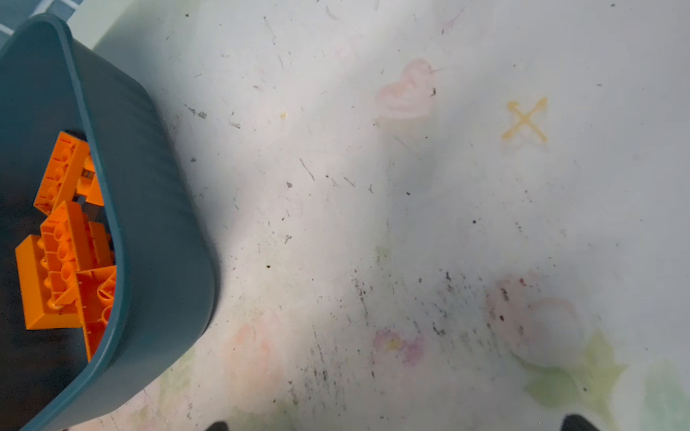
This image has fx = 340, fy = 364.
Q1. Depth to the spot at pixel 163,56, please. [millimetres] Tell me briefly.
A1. Close to 312 millimeters.

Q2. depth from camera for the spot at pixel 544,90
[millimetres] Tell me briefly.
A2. I'd estimate 157 millimeters.

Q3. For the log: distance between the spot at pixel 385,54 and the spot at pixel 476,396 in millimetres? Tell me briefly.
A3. 181 millimeters or so.

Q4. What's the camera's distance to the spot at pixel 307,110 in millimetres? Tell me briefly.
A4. It's about 226 millimeters away.

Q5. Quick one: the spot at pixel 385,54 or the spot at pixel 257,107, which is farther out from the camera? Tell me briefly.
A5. The spot at pixel 257,107 lies farther out.

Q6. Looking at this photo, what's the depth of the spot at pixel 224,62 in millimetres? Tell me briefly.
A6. Roughly 274 millimeters.

